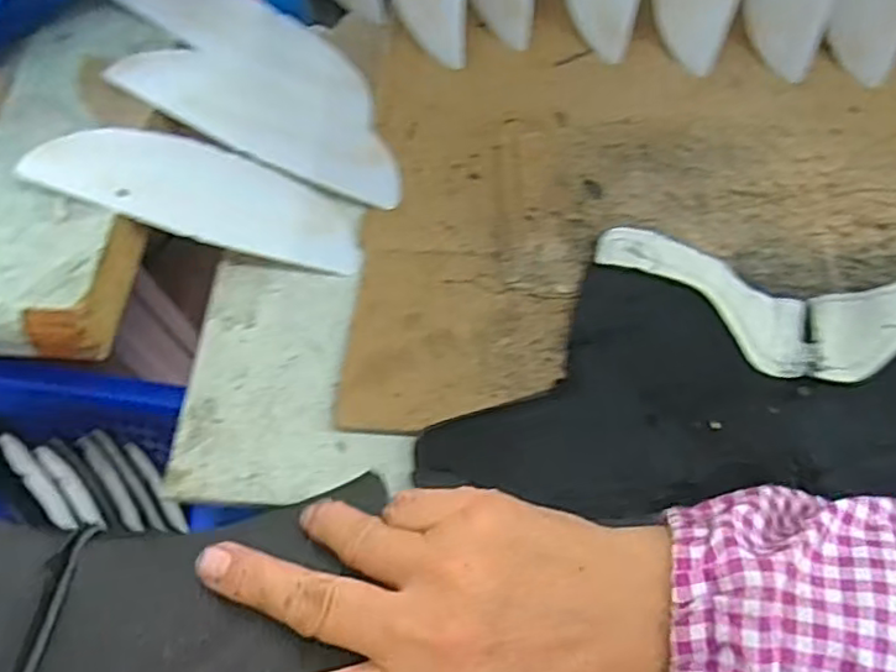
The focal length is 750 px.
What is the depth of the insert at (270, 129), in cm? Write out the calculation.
Opposite edges: (116, 61), (401, 187)
Actual span ~ 22.4 cm
Span in the image = sqrt((401 - 116)**2 + (187 - 61)**2) = 312 px
Depth = focal length * actual span / span in the image = 750 * 22.4 / 312 = 53.8 cm
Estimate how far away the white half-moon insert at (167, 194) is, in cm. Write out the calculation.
Opposite edges: (26, 153), (361, 264)
Actual span ~ 23.9 cm
Span in the image = sqrt((361 - 26)**2 + (264 - 153)**2) = 353 px
Depth = focal length * actual span / span in the image = 750 * 23.9 / 353 = 50.8 cm
